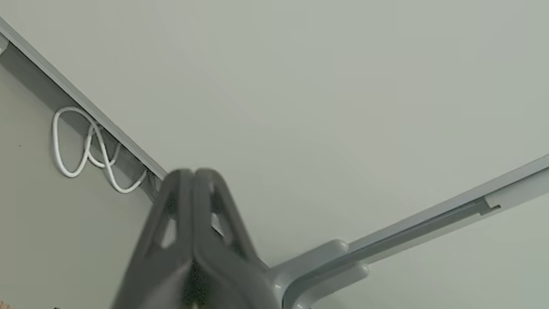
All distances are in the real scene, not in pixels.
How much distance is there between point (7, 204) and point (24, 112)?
0.578ft

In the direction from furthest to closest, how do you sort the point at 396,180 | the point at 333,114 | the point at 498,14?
the point at 396,180, the point at 333,114, the point at 498,14

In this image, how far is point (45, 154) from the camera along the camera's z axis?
0.73 meters

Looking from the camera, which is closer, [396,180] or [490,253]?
[396,180]

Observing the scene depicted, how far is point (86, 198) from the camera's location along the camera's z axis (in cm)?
75.8

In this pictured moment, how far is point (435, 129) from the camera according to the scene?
80.3 cm

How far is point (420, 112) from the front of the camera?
2.575 feet

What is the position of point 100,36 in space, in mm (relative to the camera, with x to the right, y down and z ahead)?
(-258, -178, 699)

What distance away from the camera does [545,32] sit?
71.0 cm

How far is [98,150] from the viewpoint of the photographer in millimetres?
837

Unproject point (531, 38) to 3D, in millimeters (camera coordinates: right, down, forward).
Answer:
(352, -161, 714)

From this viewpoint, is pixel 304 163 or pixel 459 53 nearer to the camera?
pixel 459 53

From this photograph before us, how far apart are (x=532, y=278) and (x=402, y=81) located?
20.75 inches

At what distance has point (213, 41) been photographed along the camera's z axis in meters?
0.71

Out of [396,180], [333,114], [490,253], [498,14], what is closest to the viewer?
[498,14]

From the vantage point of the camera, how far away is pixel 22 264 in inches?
23.53

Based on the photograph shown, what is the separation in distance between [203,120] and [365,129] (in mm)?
260

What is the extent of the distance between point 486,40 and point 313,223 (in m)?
0.42

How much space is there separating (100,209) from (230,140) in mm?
243

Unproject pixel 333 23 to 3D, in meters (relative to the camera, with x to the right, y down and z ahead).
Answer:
(0.082, -0.185, 0.697)

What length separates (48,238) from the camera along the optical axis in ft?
2.15

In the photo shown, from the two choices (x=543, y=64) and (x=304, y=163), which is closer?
(x=543, y=64)

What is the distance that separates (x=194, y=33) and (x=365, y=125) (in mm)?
306
